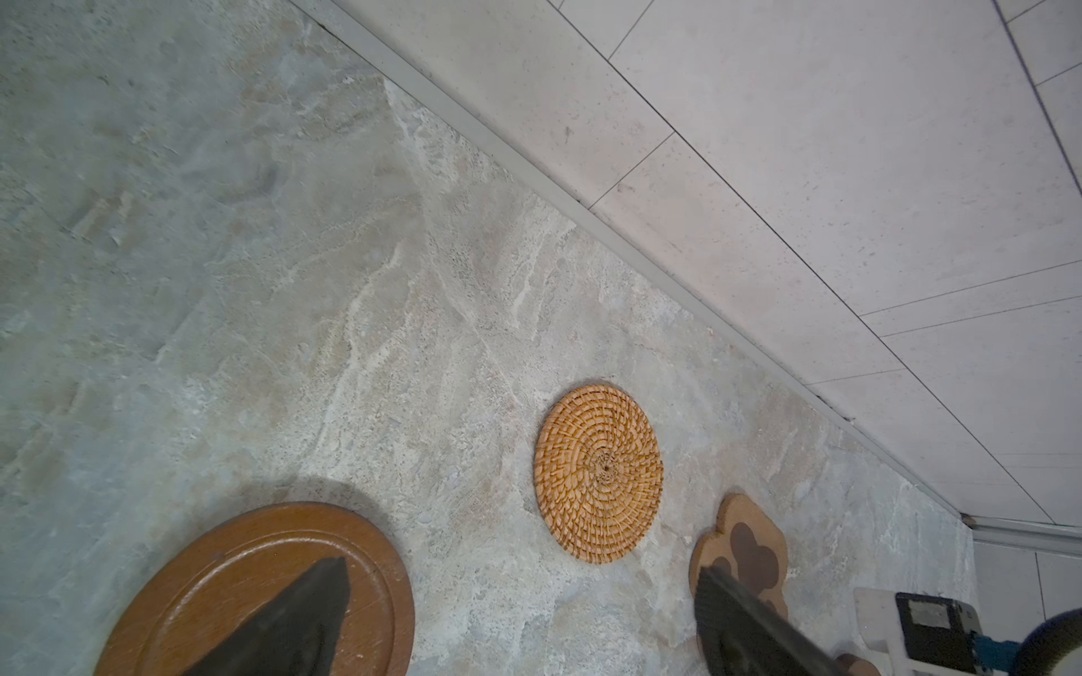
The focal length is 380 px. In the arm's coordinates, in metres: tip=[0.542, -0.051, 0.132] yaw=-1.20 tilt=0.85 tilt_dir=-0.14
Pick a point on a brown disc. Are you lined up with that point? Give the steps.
Brown disc: at (264, 533)
Spot straight below the gripper: (406, 520)
Gap right in the image ≈ -0.061 m
Gap up in the image ≈ 0.000 m
Image right, in the arm's axes = (cos(yaw), sin(yaw)) = (cos(-1.20), sin(-1.20)) = (0.362, -0.932)
Image up, in the arm's axes = (-sin(yaw), cos(yaw)) = (0.932, 0.362)
Move = gap right * image right + gap up * image up = -0.061 * (0.362, -0.932) + 0.000 * (0.932, 0.362) = (-0.022, 0.057) m
Goal = tip + move = (0.542, -0.051) + (-0.022, 0.057) = (0.520, 0.006) m
Length of the move = sqrt((-0.022)^2 + 0.057^2) = 0.061 m
Lined up (within 0.02 m)? 0.061 >= 0.02, so no
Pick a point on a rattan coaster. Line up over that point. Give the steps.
Rattan coaster: at (598, 474)
Spot straight below the gripper: (406, 520)
Gap right in the image ≈ 0.122 m
Gap up in the image ≈ 0.019 m
Image right, in the arm's axes = (cos(yaw), sin(yaw)) = (cos(-1.20), sin(-1.20)) = (0.362, -0.932)
Image up, in the arm's axes = (-sin(yaw), cos(yaw)) = (0.932, 0.362)
Move = gap right * image right + gap up * image up = 0.122 * (0.362, -0.932) + 0.019 * (0.932, 0.362) = (0.062, -0.107) m
Goal = tip + move = (0.542, -0.051) + (0.062, -0.107) = (0.604, -0.158) m
Length of the move = sqrt(0.062^2 + (-0.107)^2) = 0.124 m
Lined up before the move (within 0.02 m)? 0.124 >= 0.02, so no
